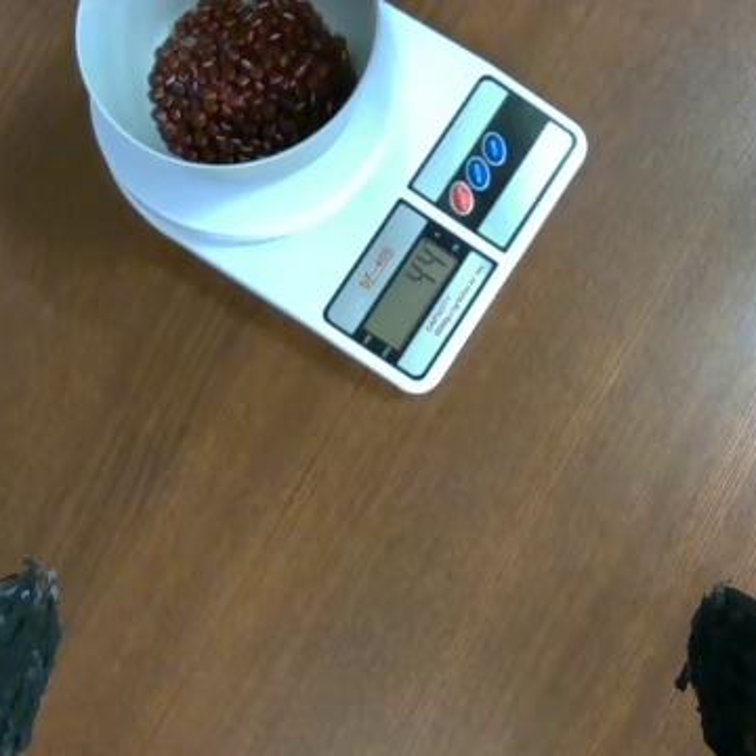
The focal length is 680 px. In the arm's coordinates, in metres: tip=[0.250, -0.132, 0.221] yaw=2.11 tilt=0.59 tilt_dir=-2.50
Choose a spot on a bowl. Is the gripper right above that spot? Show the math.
Bowl: pixel (129, 38)
Going straight down, the gripper lands at: (414, 511)
Gap right in the image ~ -0.121 m
Gap up in the image ~ 0.201 m
Image right, in the arm's axes = (cos(yaw), sin(yaw)) = (cos(2.11), sin(2.11)) = (-0.513, 0.858)
Image up, in the arm's axes = (-sin(yaw), cos(yaw)) = (-0.858, -0.513)
Move = gap right * image right + gap up * image up = -0.121 * (-0.513, 0.858) + 0.201 * (-0.858, -0.513) = (-0.110, -0.207) m
New position = tip + move = (0.250, -0.132) + (-0.110, -0.207) = (0.140, -0.339) m
Length of the move = sqrt((-0.110)**2 + (-0.207)**2) = 0.234 m
Lined up (within 0.02 m)? 0.234 >= 0.02, so no
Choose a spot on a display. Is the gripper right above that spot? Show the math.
Display: pixel (391, 324)
Going straight down, the gripper lands at: (414, 511)
Gap right in the image ~ -0.010 m
Gap up in the image ~ 0.086 m
Image right, in the arm's axes = (cos(yaw), sin(yaw)) = (cos(2.11), sin(2.11)) = (-0.513, 0.858)
Image up, in the arm's axes = (-sin(yaw), cos(yaw)) = (-0.858, -0.513)
Move = gap right * image right + gap up * image up = -0.010 * (-0.513, 0.858) + 0.086 * (-0.858, -0.513) = (-0.069, -0.053) m
New position = tip + move = (0.250, -0.132) + (-0.069, -0.053) = (0.181, -0.185) m
Length of the move = sqrt((-0.069)**2 + (-0.053)**2) = 0.087 m
Lined up (within 0.02 m)? 0.087 >= 0.02, so no
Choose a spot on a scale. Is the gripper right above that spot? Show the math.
Scale: pixel (376, 242)
Going straight down, the gripper lands at: (414, 511)
Gap right in the image ~ -0.017 m
Gap up in the image ~ 0.125 m
Image right, in the arm's axes = (cos(yaw), sin(yaw)) = (cos(2.11), sin(2.11)) = (-0.513, 0.858)
Image up, in the arm's axes = (-sin(yaw), cos(yaw)) = (-0.858, -0.513)
Move = gap right * image right + gap up * image up = -0.017 * (-0.513, 0.858) + 0.125 * (-0.858, -0.513) = (-0.099, -0.079) m
New position = tip + move = (0.250, -0.132) + (-0.099, -0.079) = (0.151, -0.211) m
Length of the move = sqrt((-0.099)**2 + (-0.079)**2) = 0.127 m
Lined up (within 0.02 m)? 0.127 >= 0.02, so no
